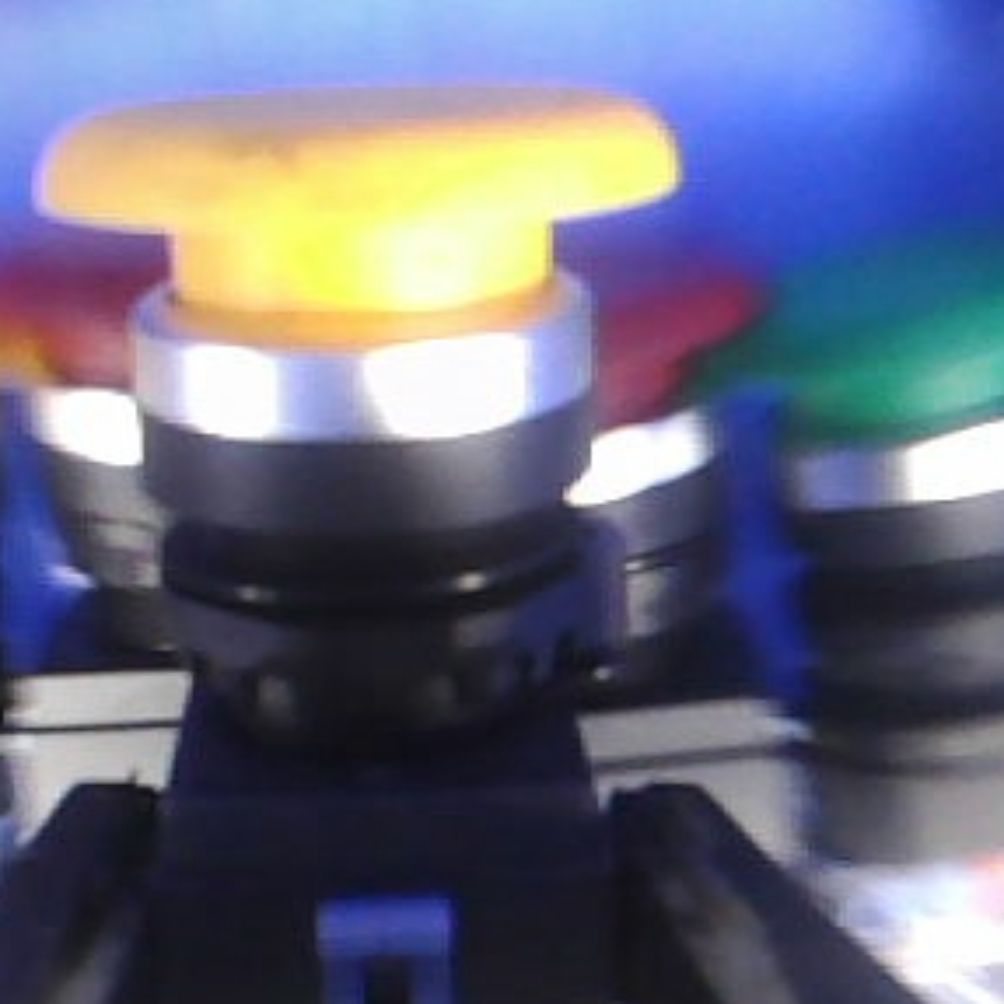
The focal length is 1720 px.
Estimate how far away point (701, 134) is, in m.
0.173
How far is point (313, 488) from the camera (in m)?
0.103
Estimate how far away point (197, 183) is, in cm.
10.0
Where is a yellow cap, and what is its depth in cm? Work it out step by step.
Location: (330, 215)
Edges: (54, 216), (582, 216)
Apparent span = 582 - 54 = 528 px
True span ≈ 3.3 cm
Depth = focal length · true span / apparent span = 1720 · 3.3 / 528 = 10.8 cm
